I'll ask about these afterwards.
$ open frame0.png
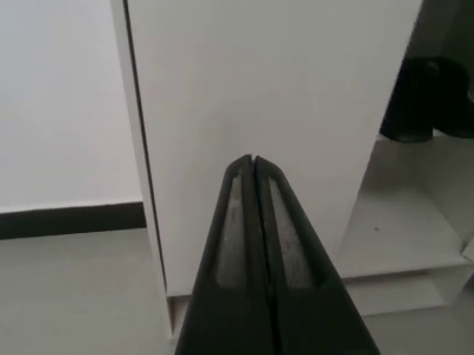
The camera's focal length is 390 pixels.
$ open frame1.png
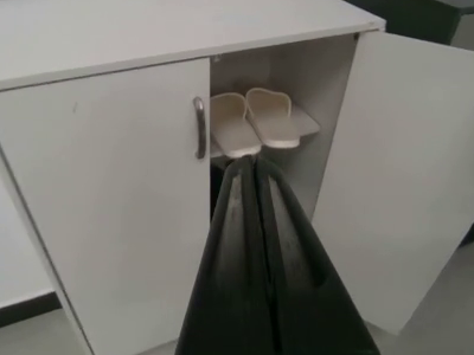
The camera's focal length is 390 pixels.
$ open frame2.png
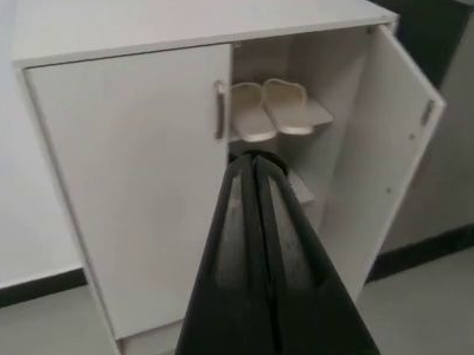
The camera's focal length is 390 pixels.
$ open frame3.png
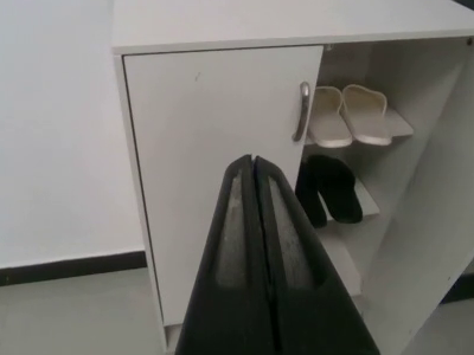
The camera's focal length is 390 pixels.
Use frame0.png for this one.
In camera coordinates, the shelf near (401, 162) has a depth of 29.6 inches.
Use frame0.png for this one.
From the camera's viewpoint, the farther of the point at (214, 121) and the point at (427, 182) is the point at (427, 182).
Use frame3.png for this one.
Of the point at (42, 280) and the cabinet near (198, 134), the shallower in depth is the cabinet near (198, 134).
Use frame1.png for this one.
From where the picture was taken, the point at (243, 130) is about 25.0 inches away.
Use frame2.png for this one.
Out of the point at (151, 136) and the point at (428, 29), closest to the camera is the point at (151, 136).
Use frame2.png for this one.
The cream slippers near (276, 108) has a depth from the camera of 27.5 inches.
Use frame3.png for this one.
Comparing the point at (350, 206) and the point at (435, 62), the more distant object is the point at (350, 206).
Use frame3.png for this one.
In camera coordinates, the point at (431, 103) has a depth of 25.2 inches.
